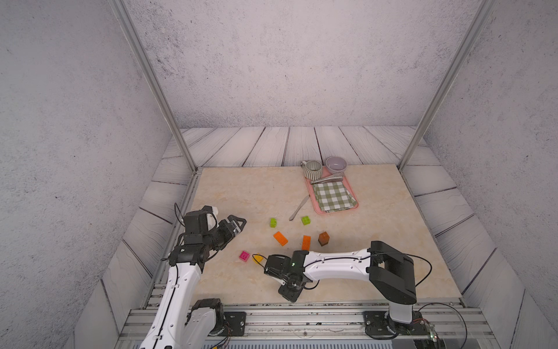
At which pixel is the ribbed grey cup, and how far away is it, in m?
(313, 169), 1.129 m
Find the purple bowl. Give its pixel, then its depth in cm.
(336, 165), 120.4 cm
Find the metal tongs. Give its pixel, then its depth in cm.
(336, 177), 112.8 cm
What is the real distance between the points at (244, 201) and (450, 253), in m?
0.928
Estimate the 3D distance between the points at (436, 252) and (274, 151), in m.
0.873
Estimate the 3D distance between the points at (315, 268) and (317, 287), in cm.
18.3
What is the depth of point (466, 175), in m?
0.827
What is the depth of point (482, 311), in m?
0.767
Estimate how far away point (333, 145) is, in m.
1.170
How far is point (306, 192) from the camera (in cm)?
112.8
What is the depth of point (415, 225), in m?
0.999
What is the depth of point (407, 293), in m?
0.450
